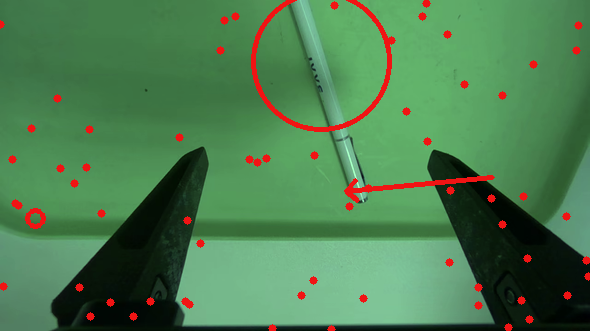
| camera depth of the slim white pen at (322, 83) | 7 inches. |
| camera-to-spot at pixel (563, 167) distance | 9 inches. |
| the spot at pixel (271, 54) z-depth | 6 inches. |
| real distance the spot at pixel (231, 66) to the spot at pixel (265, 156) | 2 inches. |
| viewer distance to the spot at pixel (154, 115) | 6 inches. |
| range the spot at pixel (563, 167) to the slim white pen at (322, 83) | 8 inches. |
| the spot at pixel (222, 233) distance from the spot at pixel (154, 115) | 3 inches. |
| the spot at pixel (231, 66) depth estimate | 6 inches. |
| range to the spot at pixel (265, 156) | 7 inches. |
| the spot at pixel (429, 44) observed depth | 7 inches. |
